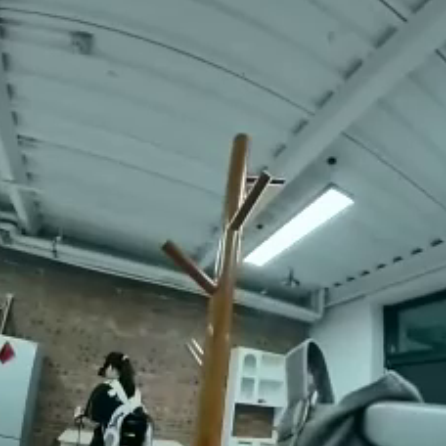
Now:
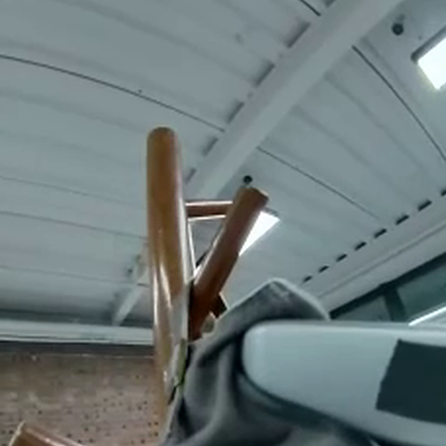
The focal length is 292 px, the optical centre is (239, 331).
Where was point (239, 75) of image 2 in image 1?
[330, 68]
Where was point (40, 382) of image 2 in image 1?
[120, 312]
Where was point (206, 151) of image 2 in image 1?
[296, 131]
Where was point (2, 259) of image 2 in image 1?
[107, 201]
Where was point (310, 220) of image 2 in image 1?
[388, 208]
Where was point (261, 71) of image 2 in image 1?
[350, 66]
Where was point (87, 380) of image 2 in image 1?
[160, 318]
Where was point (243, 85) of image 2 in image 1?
[333, 77]
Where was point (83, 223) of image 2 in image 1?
[181, 181]
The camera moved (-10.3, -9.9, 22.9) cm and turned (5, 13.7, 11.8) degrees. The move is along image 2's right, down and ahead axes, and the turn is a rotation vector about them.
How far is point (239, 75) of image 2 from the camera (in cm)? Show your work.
In image 1: (330, 68)
Lens distortion: too large to triangulate
Estimated depth: about 106.3 cm
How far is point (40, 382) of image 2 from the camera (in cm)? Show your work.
In image 1: (120, 312)
Lens distortion: too large to triangulate
Estimated depth: about 244.7 cm
